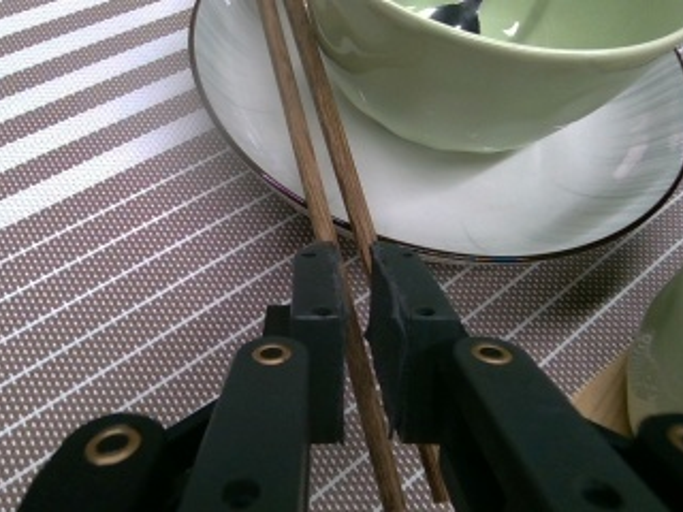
Which is the more distant of the plate @ <536, 201> and the spot at pixel <33, 400>? plate @ <536, 201>
Which is the more distant of the spot at pixel <483, 73> and the placemat @ <67, 278>? placemat @ <67, 278>
Which is the more distant of the spot at pixel <94, 395> and the spot at pixel <385, 478>? spot at pixel <94, 395>
Which is the more distant of the spot at pixel <609, 69> and the spot at pixel <577, 363>? spot at pixel <577, 363>
